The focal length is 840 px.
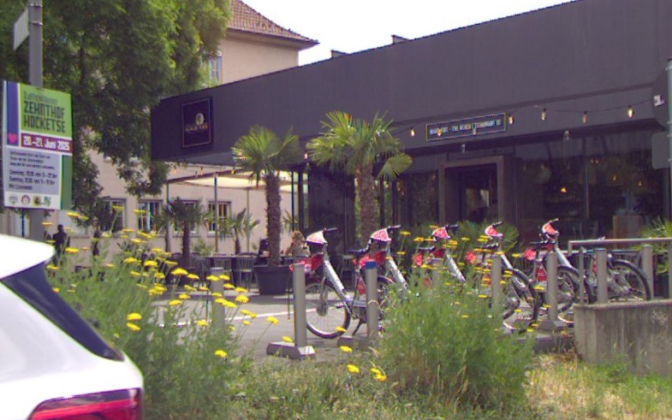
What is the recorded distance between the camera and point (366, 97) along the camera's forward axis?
52.2ft

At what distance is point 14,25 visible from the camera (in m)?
6.11

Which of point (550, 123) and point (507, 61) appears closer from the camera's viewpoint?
point (507, 61)

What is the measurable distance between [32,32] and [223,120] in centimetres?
1245

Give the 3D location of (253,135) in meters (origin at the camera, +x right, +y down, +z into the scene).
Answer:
(-1.64, -1.39, 16.48)

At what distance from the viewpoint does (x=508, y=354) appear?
20.9 ft

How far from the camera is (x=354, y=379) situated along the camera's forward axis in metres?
6.64

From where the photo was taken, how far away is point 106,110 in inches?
661

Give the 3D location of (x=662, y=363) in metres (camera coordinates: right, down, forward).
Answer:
(3.39, 1.56, 9.30)

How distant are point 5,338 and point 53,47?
12.9 m

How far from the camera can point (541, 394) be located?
7.11 meters

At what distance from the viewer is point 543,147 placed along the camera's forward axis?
19620mm

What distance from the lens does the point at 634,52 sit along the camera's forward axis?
1288cm

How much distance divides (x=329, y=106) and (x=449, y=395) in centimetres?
888

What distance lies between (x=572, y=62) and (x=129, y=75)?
9.47 meters

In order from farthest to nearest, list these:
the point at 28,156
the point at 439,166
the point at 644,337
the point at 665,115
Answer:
the point at 439,166, the point at 644,337, the point at 665,115, the point at 28,156

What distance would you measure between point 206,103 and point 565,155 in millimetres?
9254

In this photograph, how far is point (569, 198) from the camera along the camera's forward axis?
2824 cm

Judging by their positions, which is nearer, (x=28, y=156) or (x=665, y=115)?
(x=28, y=156)

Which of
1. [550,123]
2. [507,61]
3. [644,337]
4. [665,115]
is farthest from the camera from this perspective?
[550,123]

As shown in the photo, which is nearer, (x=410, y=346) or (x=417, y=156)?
(x=410, y=346)

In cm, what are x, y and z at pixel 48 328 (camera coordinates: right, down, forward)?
(-96, 38, 270)

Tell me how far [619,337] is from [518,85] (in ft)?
19.6
